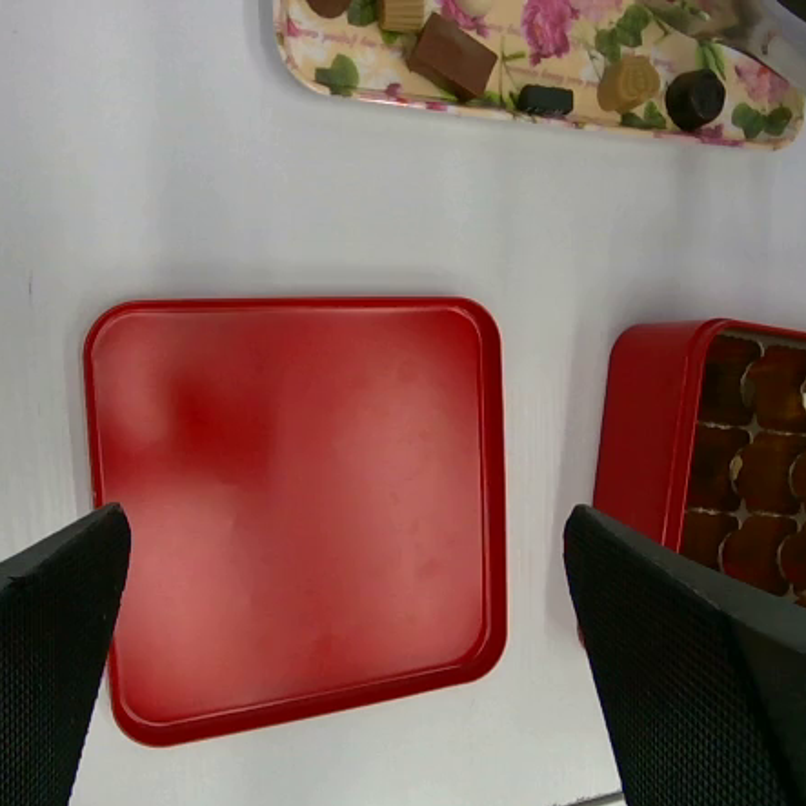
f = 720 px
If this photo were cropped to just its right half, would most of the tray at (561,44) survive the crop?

Yes.

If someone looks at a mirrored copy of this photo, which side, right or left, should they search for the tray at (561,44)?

Left.

